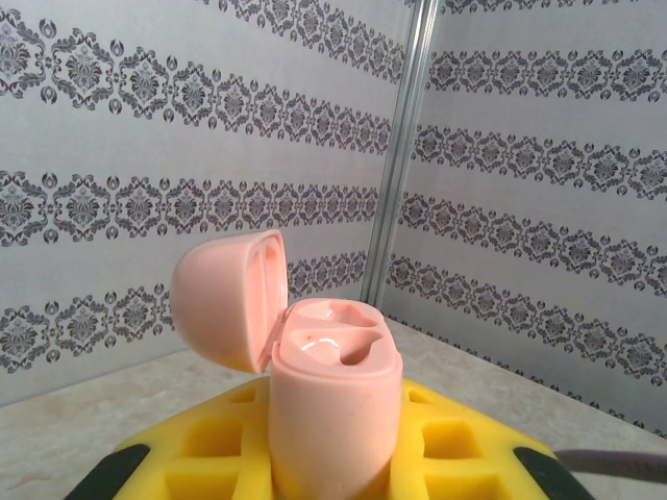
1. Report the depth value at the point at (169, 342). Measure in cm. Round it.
55 cm
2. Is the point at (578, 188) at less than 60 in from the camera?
yes
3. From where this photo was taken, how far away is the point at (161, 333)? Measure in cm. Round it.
53 cm
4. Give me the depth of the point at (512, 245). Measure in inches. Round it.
28 in
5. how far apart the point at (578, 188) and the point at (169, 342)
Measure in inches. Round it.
26 in
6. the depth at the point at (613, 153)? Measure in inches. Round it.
24 in
